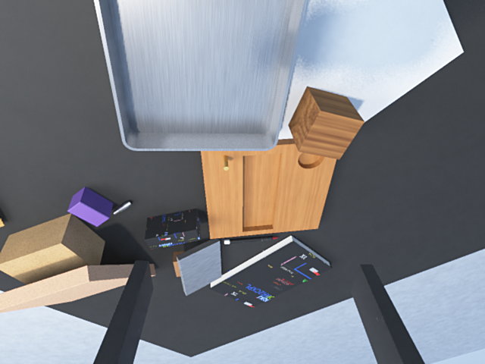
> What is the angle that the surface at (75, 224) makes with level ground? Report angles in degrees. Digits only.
90
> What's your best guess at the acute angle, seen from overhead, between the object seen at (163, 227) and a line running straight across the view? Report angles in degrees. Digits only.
9
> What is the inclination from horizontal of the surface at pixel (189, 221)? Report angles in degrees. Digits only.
90
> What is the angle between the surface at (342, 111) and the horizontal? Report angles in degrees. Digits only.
90
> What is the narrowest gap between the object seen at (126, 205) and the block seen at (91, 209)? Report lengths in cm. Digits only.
0.8
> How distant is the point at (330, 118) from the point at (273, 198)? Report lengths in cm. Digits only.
17.3
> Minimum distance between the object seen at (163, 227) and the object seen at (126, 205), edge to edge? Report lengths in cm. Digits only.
3.5
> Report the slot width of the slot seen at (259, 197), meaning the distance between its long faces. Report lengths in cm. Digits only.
4.8
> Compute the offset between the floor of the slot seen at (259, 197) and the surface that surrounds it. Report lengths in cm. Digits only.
0.9
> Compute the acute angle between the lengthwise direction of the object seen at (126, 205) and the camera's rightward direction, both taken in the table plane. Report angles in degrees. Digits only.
36
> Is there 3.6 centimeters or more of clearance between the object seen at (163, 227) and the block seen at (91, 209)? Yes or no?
Yes
